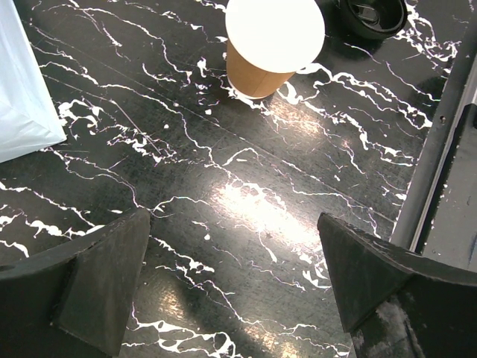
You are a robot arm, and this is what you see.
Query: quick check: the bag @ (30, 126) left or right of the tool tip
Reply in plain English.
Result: For alignment with the bag @ (30, 126), the direction of travel is left.
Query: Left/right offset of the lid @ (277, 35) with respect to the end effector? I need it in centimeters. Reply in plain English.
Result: Laterally, the lid @ (277, 35) lies away from the gripper tips by 3.3 cm right.
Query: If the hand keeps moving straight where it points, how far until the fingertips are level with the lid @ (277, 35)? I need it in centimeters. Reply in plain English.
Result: The remaining forward travel before the fingers are even with the lid @ (277, 35) is 17.2 cm.
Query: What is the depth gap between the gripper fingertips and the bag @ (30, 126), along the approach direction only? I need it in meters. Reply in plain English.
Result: To be level with the bag @ (30, 126), the gripper must still advance 0.104 m.
